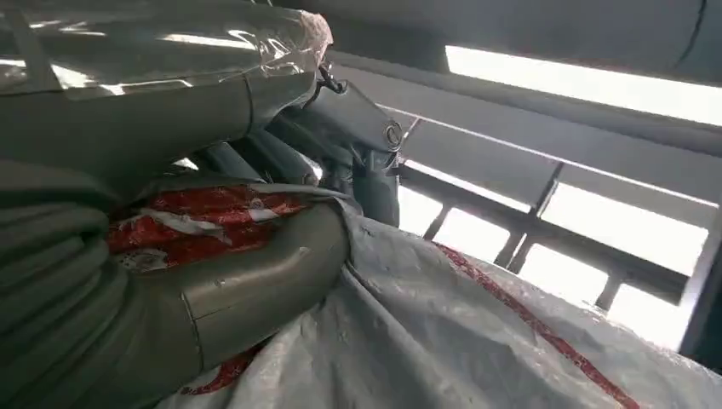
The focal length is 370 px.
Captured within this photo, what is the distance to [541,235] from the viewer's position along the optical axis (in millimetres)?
2396

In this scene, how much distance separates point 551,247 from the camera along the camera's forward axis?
2.35 m

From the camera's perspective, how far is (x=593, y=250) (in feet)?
7.22

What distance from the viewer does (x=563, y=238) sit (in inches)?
91.04
